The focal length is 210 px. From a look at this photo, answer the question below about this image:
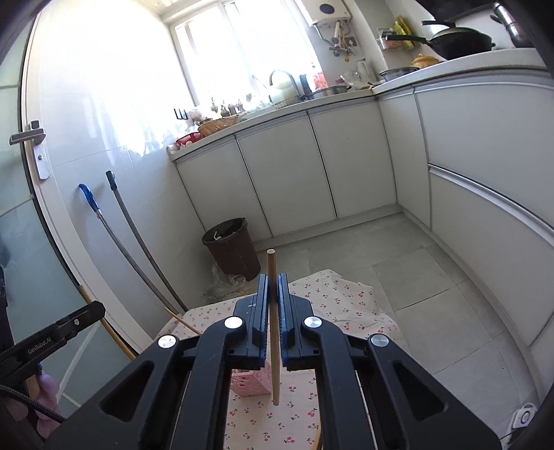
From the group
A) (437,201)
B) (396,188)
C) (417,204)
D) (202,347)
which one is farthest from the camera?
(396,188)

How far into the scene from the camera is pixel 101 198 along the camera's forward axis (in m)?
0.584

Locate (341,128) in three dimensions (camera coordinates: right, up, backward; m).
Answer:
(0.361, 0.524, -0.993)

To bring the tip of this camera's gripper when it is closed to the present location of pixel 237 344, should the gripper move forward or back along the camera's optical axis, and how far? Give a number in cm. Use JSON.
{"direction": "back", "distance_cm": 6.1}

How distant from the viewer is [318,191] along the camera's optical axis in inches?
45.47

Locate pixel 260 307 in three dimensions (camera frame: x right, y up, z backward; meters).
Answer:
(-0.005, -0.034, -0.088)

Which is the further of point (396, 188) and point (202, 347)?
point (396, 188)

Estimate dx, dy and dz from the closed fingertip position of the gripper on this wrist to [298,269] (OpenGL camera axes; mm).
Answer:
(129, -173, -963)

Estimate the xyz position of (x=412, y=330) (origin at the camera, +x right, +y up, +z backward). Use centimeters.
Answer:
(46.1, -33.7, -53.8)

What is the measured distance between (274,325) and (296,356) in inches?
1.92

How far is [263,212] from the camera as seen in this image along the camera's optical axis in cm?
123.1

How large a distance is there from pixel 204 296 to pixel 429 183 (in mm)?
1230

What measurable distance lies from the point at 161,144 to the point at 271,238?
2.855 feet

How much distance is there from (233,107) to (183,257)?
1.218 meters

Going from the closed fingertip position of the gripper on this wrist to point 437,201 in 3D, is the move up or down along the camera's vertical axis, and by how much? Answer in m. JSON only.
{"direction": "up", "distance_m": 0.151}

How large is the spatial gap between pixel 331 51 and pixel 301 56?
24.5cm

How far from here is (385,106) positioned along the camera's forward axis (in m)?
0.844

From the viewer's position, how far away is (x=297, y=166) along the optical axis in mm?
1100

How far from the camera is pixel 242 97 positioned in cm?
145.7

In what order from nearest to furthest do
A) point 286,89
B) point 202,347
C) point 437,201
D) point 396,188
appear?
point 202,347 < point 437,201 < point 396,188 < point 286,89

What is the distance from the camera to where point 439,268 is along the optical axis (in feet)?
2.293

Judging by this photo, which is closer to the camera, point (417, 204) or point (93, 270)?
point (93, 270)

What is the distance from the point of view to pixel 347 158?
3.481 feet

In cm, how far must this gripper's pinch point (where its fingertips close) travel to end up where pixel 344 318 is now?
36.3

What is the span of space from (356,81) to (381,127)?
48.1 centimetres

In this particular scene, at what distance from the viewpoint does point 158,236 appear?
0.878 meters

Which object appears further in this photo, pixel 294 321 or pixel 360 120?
pixel 360 120
